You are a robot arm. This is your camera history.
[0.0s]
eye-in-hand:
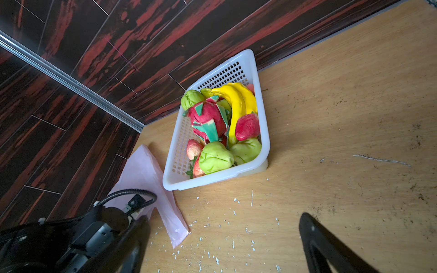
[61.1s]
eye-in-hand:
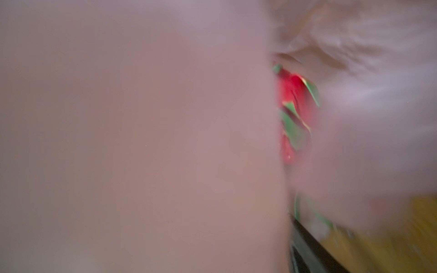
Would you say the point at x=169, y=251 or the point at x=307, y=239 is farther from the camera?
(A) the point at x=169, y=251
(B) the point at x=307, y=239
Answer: A
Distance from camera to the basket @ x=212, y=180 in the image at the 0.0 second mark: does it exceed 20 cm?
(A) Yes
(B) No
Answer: A
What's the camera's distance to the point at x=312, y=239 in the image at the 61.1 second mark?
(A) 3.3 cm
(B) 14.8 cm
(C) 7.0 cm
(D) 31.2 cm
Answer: C
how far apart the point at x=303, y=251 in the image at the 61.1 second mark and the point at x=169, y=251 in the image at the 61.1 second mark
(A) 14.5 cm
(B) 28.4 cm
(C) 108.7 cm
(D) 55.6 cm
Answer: A
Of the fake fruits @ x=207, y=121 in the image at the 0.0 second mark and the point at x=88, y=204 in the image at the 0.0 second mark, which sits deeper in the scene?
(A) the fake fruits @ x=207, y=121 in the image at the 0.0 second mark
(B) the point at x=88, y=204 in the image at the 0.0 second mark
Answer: B
